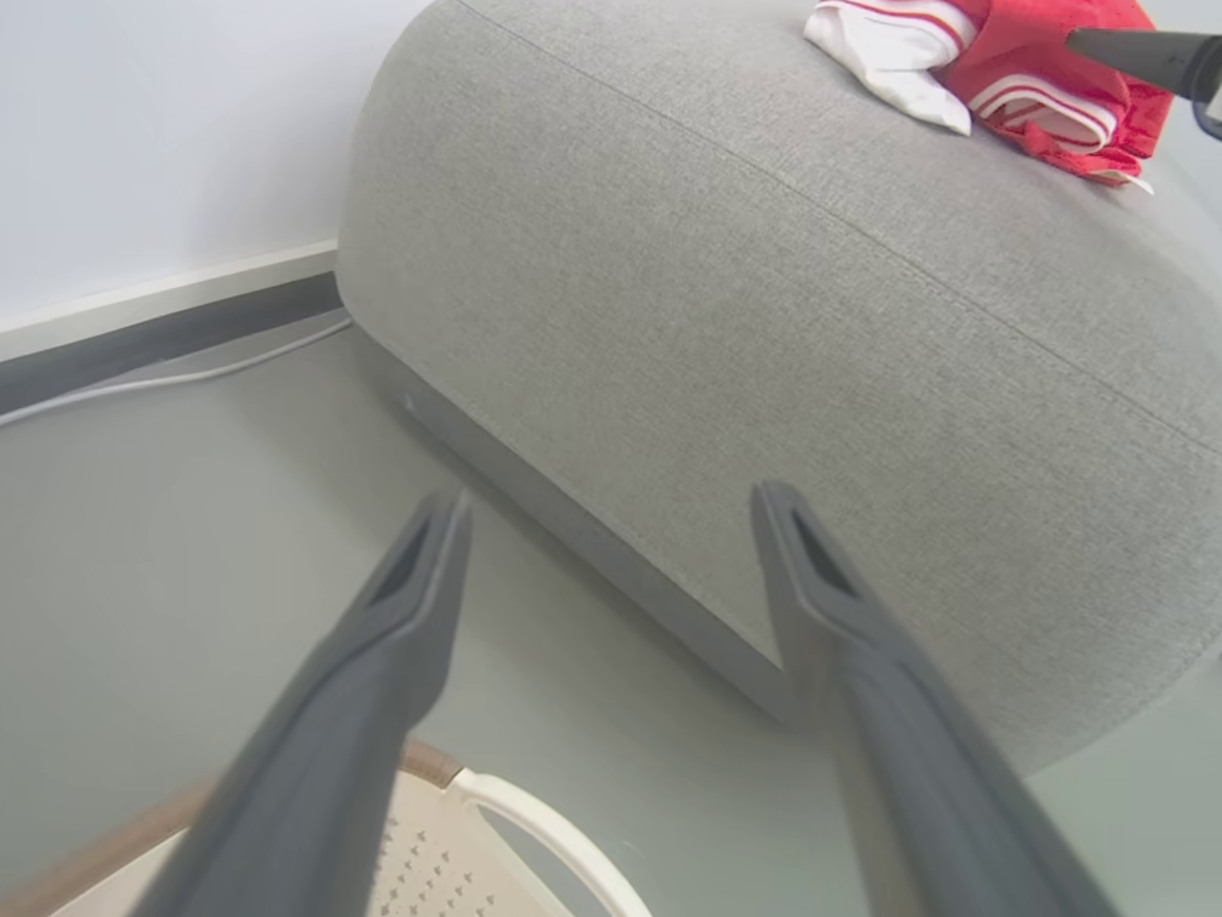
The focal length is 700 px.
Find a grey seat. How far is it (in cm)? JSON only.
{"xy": [781, 280], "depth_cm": 31.5}
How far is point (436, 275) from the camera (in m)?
0.410
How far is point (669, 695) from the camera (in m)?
0.507
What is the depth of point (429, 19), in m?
0.385
